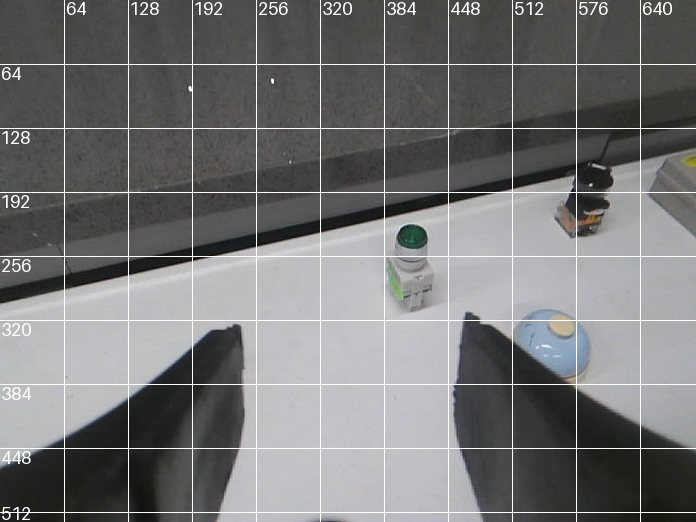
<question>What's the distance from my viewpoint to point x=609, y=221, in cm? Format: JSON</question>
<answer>{"value_cm": 56.8}</answer>
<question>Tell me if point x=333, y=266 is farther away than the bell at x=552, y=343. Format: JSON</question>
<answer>{"value": true}</answer>
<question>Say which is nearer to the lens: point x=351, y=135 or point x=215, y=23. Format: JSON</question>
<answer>{"value": "point x=351, y=135"}</answer>
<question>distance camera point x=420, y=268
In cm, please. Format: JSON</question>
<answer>{"value_cm": 44.8}</answer>
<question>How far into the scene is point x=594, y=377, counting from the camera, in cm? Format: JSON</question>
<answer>{"value_cm": 43.1}</answer>
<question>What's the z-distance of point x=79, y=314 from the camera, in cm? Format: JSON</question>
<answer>{"value_cm": 47.4}</answer>
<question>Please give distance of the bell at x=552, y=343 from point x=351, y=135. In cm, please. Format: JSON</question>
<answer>{"value_cm": 25.6}</answer>
